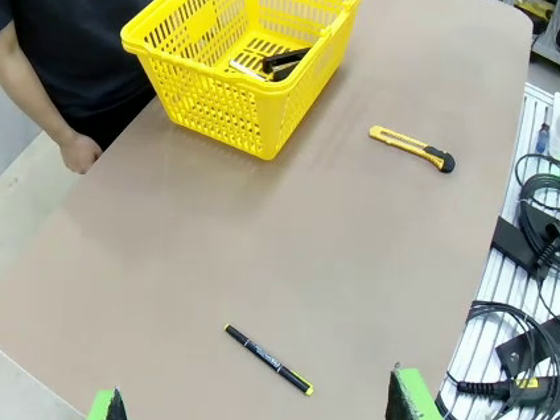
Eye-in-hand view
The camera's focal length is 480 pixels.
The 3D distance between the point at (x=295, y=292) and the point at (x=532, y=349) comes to 43.0 cm.
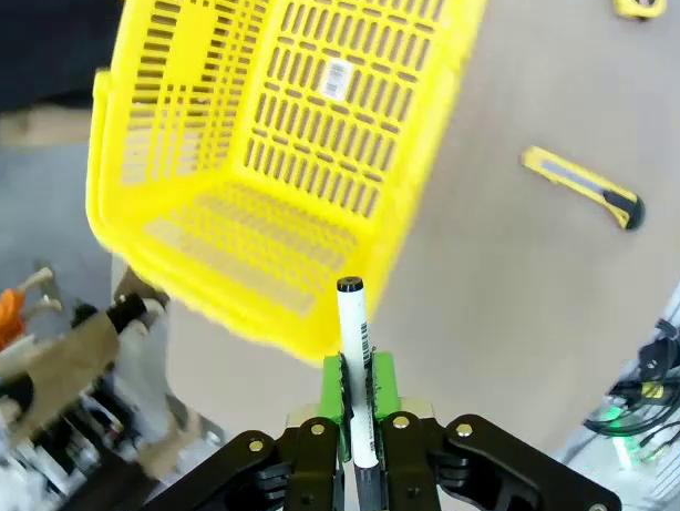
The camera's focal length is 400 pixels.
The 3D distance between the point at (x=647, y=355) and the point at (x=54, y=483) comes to 234.3 cm.
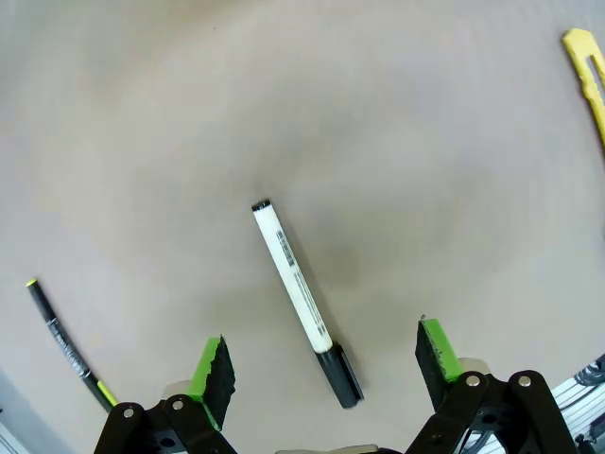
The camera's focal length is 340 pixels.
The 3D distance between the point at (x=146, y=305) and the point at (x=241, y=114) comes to 13.0 cm.
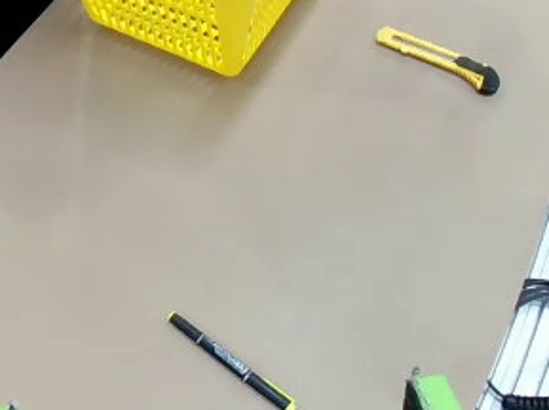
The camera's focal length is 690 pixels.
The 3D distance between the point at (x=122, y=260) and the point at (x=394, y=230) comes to 25.3 cm.
